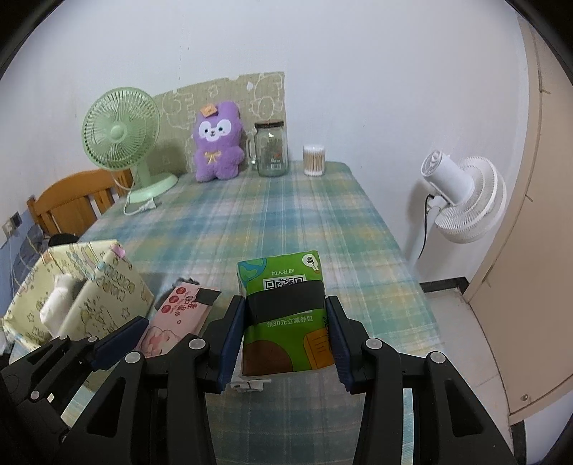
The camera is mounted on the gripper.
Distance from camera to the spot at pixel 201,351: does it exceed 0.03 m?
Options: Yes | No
Yes
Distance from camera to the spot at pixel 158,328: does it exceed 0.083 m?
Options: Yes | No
Yes
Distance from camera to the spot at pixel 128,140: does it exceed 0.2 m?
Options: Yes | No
Yes
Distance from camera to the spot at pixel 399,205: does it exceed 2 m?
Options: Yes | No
No
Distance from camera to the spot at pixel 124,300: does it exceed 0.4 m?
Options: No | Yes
No
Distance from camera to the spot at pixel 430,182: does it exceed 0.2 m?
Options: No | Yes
Yes
